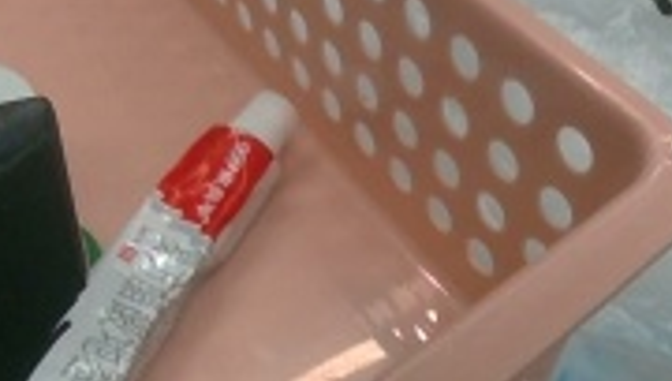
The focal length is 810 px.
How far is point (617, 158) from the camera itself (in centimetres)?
13.0

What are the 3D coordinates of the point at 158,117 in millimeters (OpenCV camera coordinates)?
(-50, -21, 242)

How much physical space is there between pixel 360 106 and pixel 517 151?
0.185 ft

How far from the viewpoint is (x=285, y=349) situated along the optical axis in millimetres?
193

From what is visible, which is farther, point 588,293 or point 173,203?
point 173,203

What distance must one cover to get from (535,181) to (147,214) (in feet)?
0.309

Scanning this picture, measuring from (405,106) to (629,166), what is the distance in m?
0.065

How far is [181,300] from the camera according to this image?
0.193 m

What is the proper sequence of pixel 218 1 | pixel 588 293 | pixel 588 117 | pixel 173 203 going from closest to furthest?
pixel 588 293
pixel 588 117
pixel 173 203
pixel 218 1

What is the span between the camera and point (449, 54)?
0.524 feet

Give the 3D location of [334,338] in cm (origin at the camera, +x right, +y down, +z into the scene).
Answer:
(0.0, 3.5, 19.4)

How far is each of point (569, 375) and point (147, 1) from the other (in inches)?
7.10

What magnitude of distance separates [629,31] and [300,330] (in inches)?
5.94

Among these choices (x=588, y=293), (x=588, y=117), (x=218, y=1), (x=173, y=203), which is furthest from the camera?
(x=218, y=1)

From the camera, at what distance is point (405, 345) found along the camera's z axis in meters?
0.191

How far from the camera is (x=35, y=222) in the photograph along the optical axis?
0.079m

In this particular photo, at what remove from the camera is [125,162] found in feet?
0.759

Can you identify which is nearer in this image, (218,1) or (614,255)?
(614,255)

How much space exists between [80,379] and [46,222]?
0.339 feet

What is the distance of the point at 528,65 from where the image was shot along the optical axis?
0.141 metres

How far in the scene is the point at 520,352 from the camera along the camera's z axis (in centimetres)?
10.0

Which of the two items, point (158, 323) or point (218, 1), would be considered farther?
point (218, 1)

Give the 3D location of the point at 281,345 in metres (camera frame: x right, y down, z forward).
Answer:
(-0.012, 0.036, 0.193)
